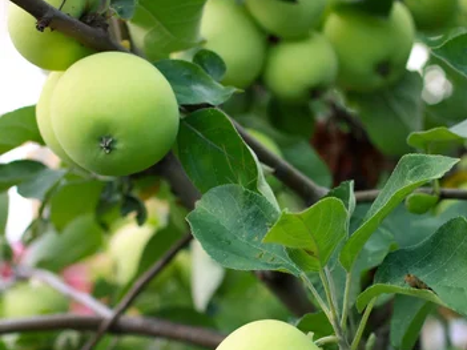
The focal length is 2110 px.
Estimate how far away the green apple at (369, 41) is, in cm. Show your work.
Edge pixels: (361, 10), (361, 93)
Real size ≈ 5.0 cm
Apparent size = 93 - 10 = 83 px
Depth = focal length * real size / apparent size = 2110 * 5.0 / 83 = 127.1 cm
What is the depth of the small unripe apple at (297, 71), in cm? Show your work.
Edge pixels: (265, 68), (337, 67)
Real size ≈ 4.3 cm
Apparent size = sqrt((337 - 265)^2 + (68 - 67)^2) = 72 px
Depth = focal length * real size / apparent size = 2110 * 4.3 / 72 = 126.0 cm
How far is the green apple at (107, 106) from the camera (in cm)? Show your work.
Edge pixels: (50, 114), (179, 114)
Real size ≈ 6.2 cm
Apparent size = 179 - 50 = 129 px
Depth = focal length * real size / apparent size = 2110 * 6.2 / 129 = 101.4 cm
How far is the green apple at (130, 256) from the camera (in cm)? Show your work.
Edge pixels: (147, 223), (119, 285)
Real size ≈ 5.2 cm
Apparent size = sqrt((147 - 119)^2 + (285 - 223)^2) = 68 px
Depth = focal length * real size / apparent size = 2110 * 5.2 / 68 = 161.4 cm
